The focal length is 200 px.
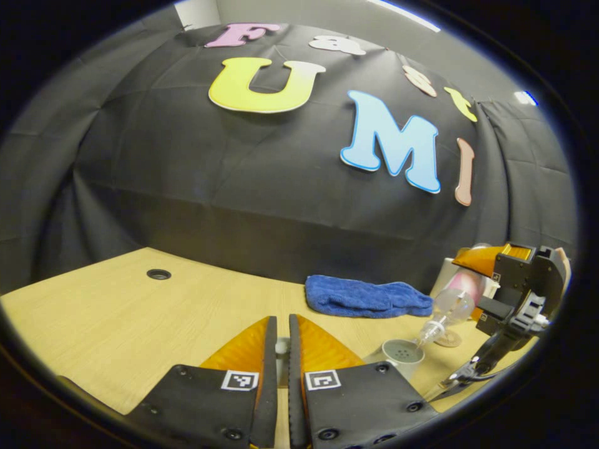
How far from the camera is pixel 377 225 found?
56.7 cm

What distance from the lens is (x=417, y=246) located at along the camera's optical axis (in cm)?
58.9

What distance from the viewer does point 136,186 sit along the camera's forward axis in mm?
451

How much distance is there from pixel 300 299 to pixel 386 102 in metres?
0.788

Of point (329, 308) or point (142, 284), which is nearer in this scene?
point (142, 284)

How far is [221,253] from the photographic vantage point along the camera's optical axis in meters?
0.529

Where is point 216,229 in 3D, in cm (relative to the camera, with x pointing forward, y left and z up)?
(51.8, 23.0, -1.6)

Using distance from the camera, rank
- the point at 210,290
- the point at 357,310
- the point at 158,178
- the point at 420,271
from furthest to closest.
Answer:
the point at 420,271 → the point at 158,178 → the point at 357,310 → the point at 210,290

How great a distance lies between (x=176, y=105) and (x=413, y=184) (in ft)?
2.724

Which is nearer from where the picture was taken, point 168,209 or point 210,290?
point 210,290

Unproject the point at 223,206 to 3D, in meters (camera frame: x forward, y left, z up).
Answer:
(0.511, 0.207, 0.056)

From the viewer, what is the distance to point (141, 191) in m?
0.458

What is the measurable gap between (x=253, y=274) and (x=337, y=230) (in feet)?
0.921

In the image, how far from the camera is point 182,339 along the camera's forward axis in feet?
0.628

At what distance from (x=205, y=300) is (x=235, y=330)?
0.345 feet

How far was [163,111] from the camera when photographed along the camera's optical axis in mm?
438

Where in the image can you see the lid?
(282, 347)

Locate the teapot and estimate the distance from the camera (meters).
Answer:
[404, 355], 0.183 meters

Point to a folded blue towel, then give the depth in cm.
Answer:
(367, 297), 45.1 cm

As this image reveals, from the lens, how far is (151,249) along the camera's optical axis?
49.9 centimetres
